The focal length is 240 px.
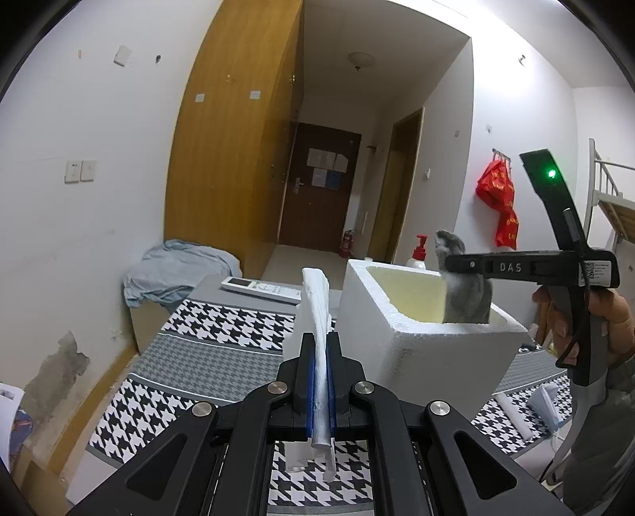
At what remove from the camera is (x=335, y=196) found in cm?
383.2

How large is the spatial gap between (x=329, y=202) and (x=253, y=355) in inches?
148.35

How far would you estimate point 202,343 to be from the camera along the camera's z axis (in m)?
0.343

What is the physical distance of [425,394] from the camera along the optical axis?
0.188 m

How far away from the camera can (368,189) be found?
133.12 inches

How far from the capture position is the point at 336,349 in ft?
0.336

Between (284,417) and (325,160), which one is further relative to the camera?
(325,160)

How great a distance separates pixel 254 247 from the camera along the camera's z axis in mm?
1833

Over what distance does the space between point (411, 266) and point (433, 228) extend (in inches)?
54.49

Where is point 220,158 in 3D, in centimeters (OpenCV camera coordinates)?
(-59.1, -70.4, 124.7)

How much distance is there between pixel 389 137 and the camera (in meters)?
2.686

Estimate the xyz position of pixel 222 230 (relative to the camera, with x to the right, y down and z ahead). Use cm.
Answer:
(-59.5, -28.7, 140.8)

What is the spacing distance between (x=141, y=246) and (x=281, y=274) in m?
1.776

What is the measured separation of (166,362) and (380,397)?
0.326 meters

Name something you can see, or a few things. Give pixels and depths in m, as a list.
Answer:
- sock (464, 289): 0.210 m
- white cloth (315, 301): 0.138 m
- blue-grey cloth (174, 266): 1.144 m
- houndstooth table (222, 317): 0.423 m
- white remote (261, 287): 0.536 m

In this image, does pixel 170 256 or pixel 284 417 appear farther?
pixel 170 256

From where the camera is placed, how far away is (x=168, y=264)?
114.6 centimetres

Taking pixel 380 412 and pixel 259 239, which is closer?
pixel 380 412
